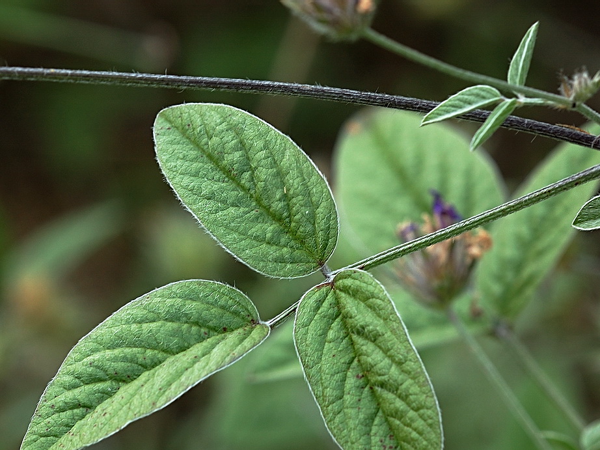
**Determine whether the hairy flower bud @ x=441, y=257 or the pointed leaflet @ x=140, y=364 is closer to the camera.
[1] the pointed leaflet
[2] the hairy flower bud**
[1] the pointed leaflet

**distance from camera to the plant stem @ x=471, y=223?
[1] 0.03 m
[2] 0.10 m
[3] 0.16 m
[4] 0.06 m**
[3] 0.16 m

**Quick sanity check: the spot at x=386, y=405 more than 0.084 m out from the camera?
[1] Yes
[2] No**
[1] Yes

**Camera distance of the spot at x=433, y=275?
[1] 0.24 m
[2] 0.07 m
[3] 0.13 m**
[1] 0.24 m

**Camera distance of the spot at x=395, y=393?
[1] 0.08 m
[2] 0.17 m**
[2] 0.17 m

